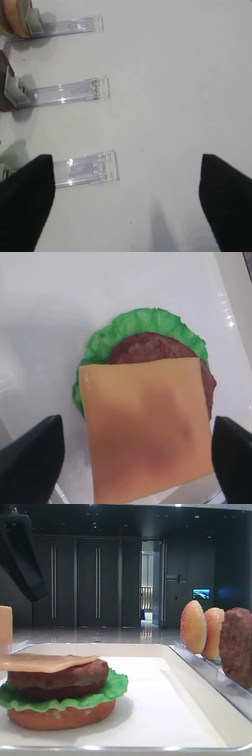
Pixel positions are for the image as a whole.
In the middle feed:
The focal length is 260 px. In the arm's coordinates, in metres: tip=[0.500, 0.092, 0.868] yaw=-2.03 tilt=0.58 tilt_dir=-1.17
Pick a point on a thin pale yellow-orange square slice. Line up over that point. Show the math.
Thin pale yellow-orange square slice: at (146, 426)
Spot straight below the gripper: (124, 420)
Gap right in the picture: about 0.013 m
Gap up in the picture: about -0.004 m
Picture right, in the arm's axes = (cos(yaw), sin(yaw)) = (cos(-2.03), sin(-2.03)) = (-0.443, -0.896)
Picture up, in the arm's axes = (-sin(yaw), cos(yaw)) = (0.896, -0.443)
Move = gap right * picture right + gap up * picture up = 0.013 * (-0.443, -0.896) + (-0.004) * (0.896, -0.443) = (-0.009, -0.010) m
Target = tip + move = (0.500, 0.092) + (-0.009, -0.010) = (0.491, 0.082) m
Length of the move = sqrt((-0.009)^2 + (-0.010)^2) = 0.013 m
Lined up to begin with (within 0.02 m)? 0.013 < 0.02, so yes
